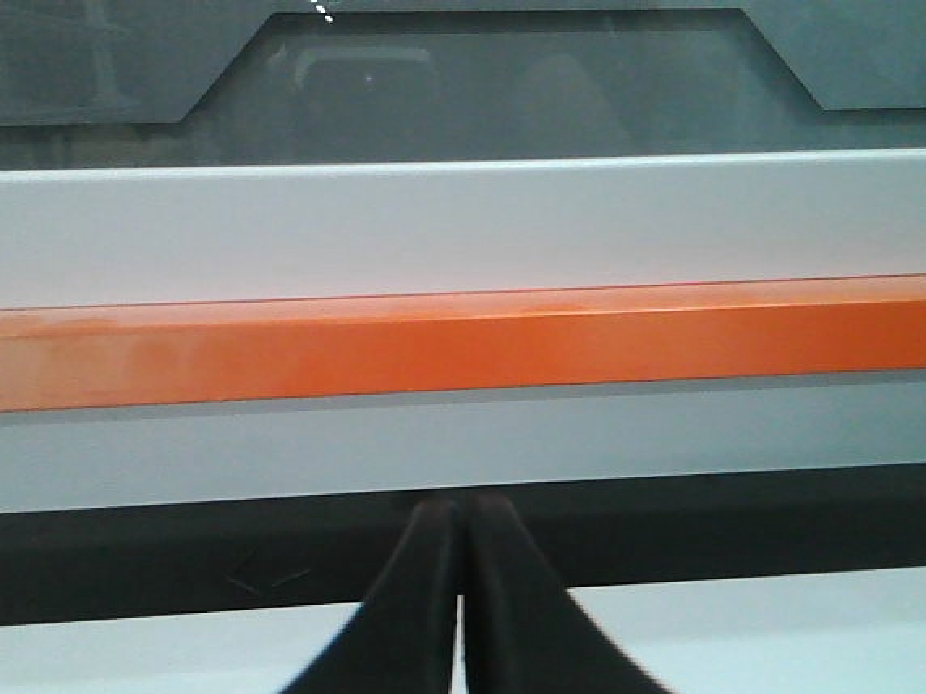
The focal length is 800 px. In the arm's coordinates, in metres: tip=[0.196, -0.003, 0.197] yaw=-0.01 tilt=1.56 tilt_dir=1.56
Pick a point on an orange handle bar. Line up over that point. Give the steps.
Orange handle bar: pixel (479, 340)
Where the gripper would land: below the picture
Error right in the picture ≈ 0.006 m
Error up in the picture ≈ 0.097 m
Picture right, in the arm's axes = (cos(yaw), sin(yaw)) = (cos(-0.01), sin(-0.01)) = (1.000, -0.010)
Picture up, in the arm's axes = (-sin(yaw), cos(yaw)) = (0.010, 1.000)
Move = error right × picture right + error up × picture up = 0.006 × (1.000, -0.010) + 0.097 × (0.010, 1.000) = (0.007, 0.097) m
Goal = tip + move = (0.196, -0.003) + (0.007, 0.097) = (0.203, 0.094) m
Length of the move = √(0.007² + 0.097²) = 0.097 m
Lined up to begin with (within 0.02 m)? 0.097 ≥ 0.02, so no
